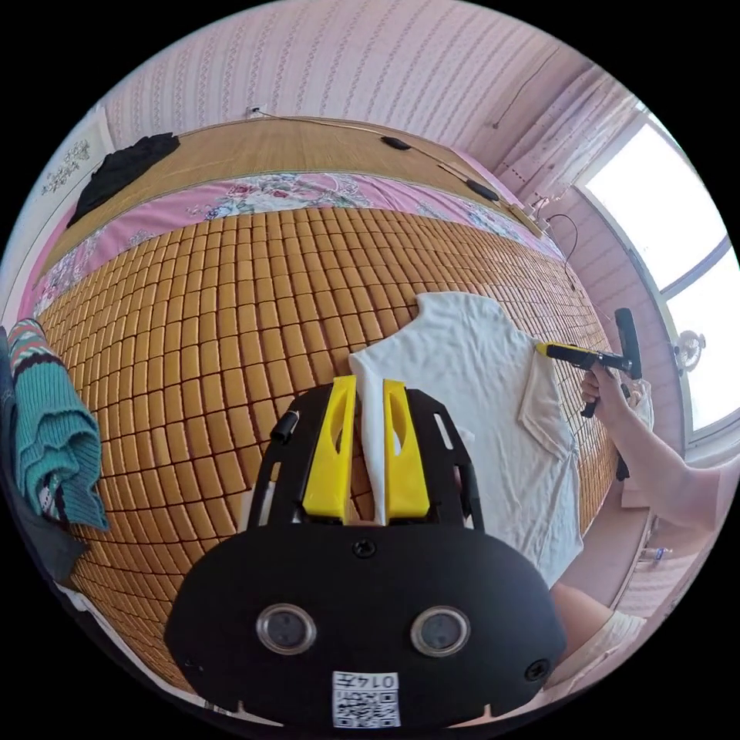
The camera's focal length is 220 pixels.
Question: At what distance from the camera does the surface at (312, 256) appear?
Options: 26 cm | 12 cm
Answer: 26 cm

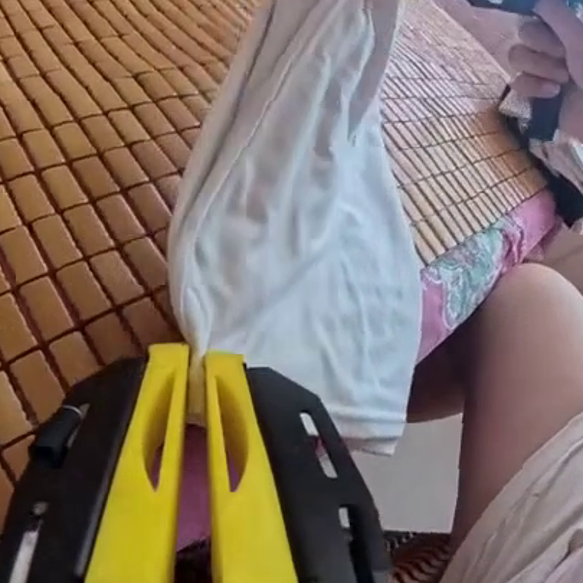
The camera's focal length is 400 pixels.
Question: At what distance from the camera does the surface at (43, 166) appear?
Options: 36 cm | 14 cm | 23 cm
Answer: 23 cm

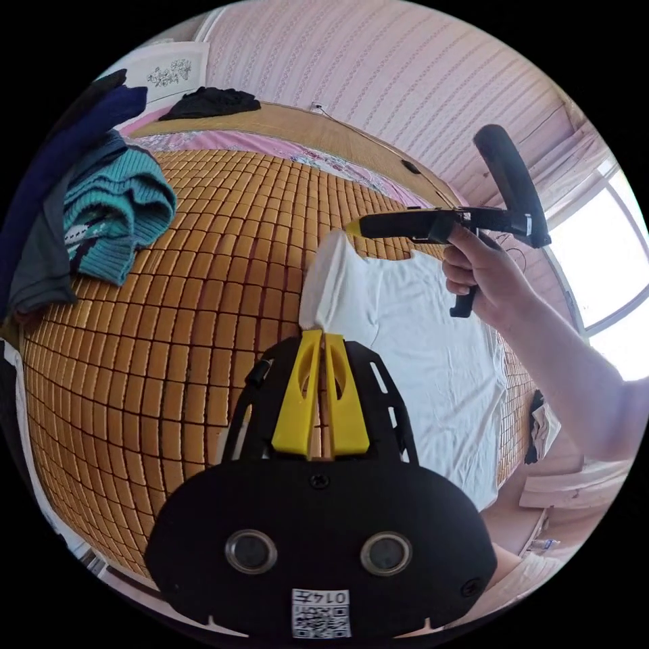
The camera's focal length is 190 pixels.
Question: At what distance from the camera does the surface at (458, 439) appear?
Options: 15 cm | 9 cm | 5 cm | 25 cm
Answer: 25 cm

